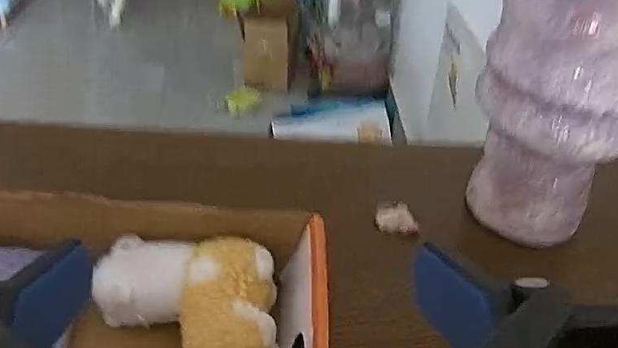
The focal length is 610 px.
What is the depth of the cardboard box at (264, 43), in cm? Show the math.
True size ≈ 18.2 cm
Edge pixels: (244, 43), (297, 43)
Size in the image = 297 − 244 = 53 px
Depth = focal length × true size / size in the image = 610 × 18.2 / 53 = 209.5 cm
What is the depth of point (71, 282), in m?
0.120
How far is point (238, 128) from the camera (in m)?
1.975
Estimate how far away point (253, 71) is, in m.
2.126
